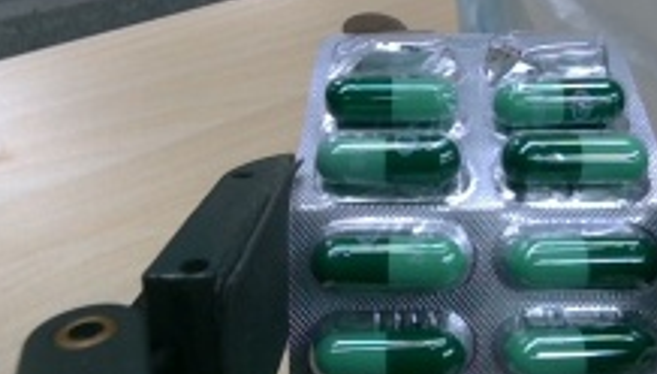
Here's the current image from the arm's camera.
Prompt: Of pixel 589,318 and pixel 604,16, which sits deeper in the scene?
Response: pixel 604,16

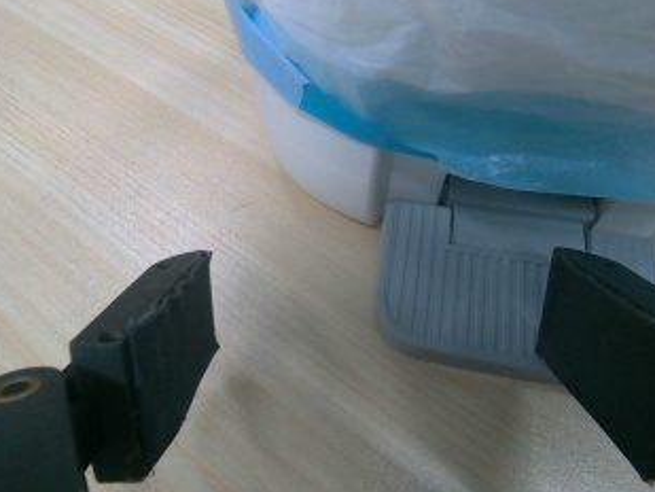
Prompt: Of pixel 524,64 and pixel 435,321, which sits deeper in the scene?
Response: pixel 435,321

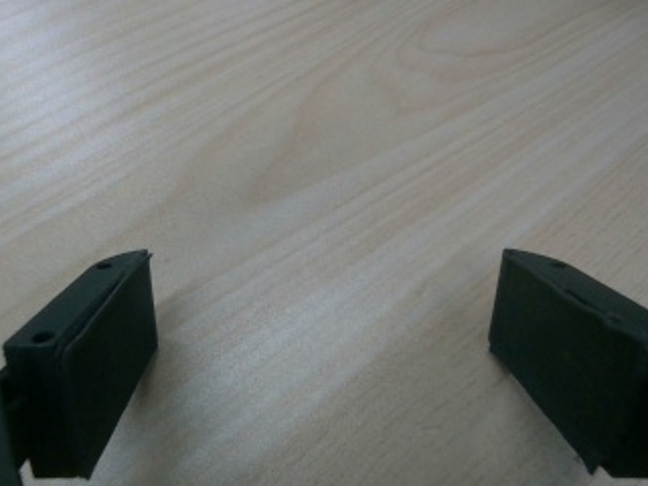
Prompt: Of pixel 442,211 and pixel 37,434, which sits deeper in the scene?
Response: pixel 442,211

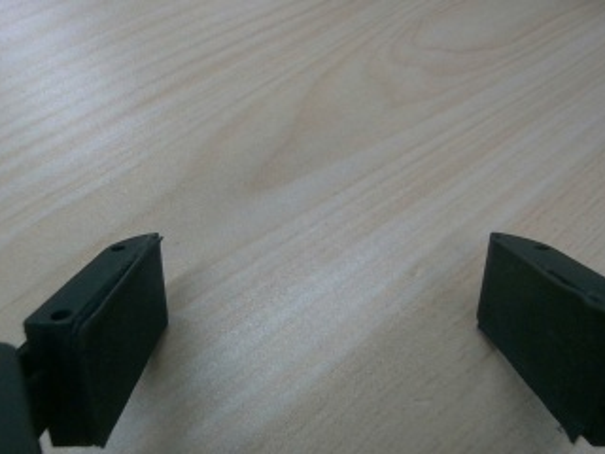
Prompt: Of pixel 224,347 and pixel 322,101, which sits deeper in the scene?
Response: pixel 322,101

